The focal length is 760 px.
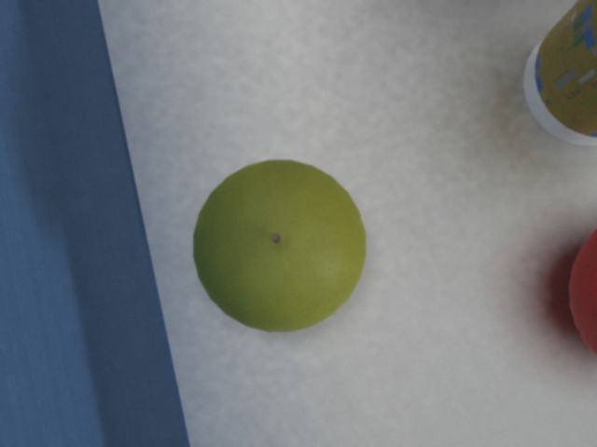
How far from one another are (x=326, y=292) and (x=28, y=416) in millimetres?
103

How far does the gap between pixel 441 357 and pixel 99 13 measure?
0.644ft

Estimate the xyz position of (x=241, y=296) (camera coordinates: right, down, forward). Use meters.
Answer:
(-0.019, 0.024, 0.252)

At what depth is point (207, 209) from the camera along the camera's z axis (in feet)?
0.855

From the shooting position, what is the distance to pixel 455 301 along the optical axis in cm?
30.1

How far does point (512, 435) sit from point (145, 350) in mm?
215

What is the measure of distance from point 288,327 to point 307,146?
0.082 metres

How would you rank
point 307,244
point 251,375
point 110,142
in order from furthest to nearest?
point 110,142 → point 251,375 → point 307,244

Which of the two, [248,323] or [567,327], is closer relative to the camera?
[248,323]

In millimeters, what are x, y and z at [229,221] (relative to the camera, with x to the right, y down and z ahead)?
(-23, -1, 251)

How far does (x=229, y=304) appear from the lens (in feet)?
0.845

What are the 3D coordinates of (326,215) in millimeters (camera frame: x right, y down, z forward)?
(9, -3, 251)

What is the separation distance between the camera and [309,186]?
0.254 meters

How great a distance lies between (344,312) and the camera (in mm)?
300

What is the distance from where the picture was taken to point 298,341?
29.9 cm

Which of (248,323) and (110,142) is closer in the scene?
(248,323)

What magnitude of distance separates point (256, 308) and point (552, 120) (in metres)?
0.138

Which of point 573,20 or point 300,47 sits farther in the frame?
point 300,47

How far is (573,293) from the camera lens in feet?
0.886

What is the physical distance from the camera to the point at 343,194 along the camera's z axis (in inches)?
10.36

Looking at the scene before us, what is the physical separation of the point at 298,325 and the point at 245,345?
0.046m

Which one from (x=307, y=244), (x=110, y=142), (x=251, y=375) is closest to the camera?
(x=307, y=244)

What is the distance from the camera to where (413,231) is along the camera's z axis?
11.95 inches
